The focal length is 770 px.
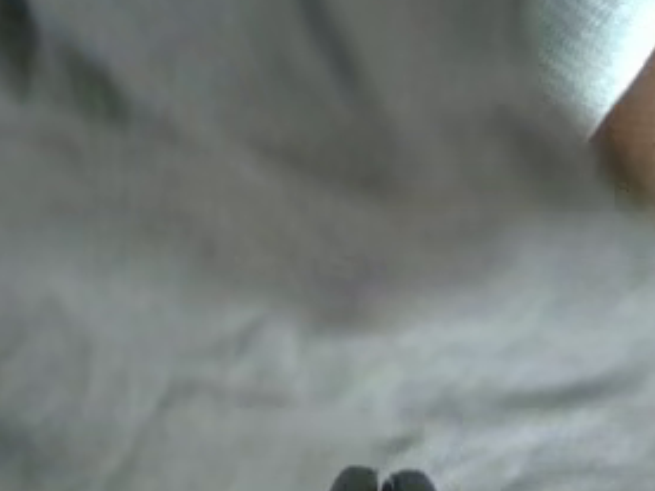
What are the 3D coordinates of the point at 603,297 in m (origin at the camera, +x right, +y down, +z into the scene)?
(0.054, 0.010, 0.146)

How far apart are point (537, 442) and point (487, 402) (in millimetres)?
14

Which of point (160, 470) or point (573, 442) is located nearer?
point (573, 442)

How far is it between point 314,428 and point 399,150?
67 mm

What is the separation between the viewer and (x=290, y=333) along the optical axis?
171 millimetres

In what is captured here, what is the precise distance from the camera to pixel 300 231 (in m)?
0.164

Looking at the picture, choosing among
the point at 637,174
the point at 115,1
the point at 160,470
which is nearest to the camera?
the point at 637,174

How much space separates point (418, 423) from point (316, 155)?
0.204ft

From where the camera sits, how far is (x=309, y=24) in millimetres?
148

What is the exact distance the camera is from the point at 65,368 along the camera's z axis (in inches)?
7.78

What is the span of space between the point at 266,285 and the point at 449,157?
50 millimetres

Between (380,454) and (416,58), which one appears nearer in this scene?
(416,58)

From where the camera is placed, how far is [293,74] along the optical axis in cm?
15.3

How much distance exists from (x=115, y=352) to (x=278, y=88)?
0.257 feet

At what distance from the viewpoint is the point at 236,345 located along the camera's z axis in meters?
0.176

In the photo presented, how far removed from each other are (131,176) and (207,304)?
0.033 m

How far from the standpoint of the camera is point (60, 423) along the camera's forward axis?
0.667 feet

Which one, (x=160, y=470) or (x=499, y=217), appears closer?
(x=499, y=217)

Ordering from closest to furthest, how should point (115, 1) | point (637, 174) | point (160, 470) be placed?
point (637, 174), point (115, 1), point (160, 470)

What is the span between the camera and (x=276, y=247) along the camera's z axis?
0.546 ft

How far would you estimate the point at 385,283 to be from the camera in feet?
0.525

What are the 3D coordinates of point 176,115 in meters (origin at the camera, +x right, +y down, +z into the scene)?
(-0.031, -0.028, 0.164)

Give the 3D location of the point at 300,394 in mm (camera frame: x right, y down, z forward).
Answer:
(-6, 33, 175)
